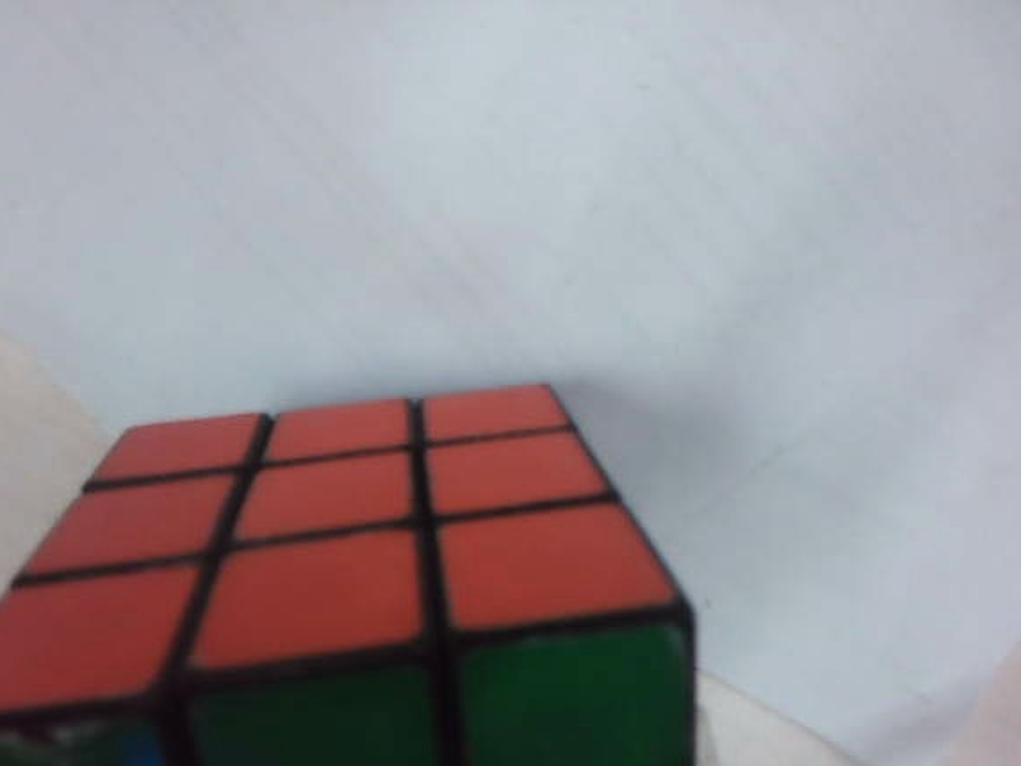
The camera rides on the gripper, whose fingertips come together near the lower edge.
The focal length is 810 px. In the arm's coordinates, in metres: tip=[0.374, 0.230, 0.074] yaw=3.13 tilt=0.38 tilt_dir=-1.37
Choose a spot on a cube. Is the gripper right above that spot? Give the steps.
Cube: at (389, 624)
Going straight down, the gripper lands at: (429, 611)
Error right in the picture ≈ 0.006 m, after correcting for the viewing angle (in raw pixels, the point is left of the landing spot)
Error up in the picture ≈ 0.026 m
Picture right, in the arm's axes = (cos(yaw), sin(yaw)) = (cos(3.13), sin(3.13)) = (-1.000, 0.012)
Picture up, in the arm's axes = (-sin(yaw), cos(yaw)) = (-0.012, -1.000)
Move = error right × picture right + error up × picture up = 0.006 × (-1.000, 0.012) + 0.026 × (-0.012, -1.000) = (-0.006, -0.026) m
Goal = tip + move = (0.374, 0.230) + (-0.006, -0.026) = (0.368, 0.204) m
Length of the move = √((-0.006)² + (-0.026)²) = 0.027 m
Lined up (within 0.02 m)? 0.027 ≥ 0.02, so no
